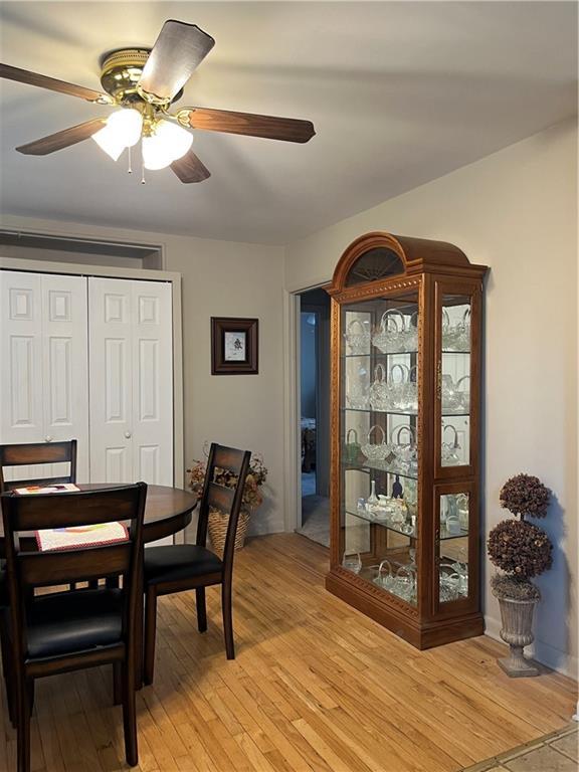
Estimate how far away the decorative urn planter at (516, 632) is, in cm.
268.9
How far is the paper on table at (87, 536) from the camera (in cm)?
220.7
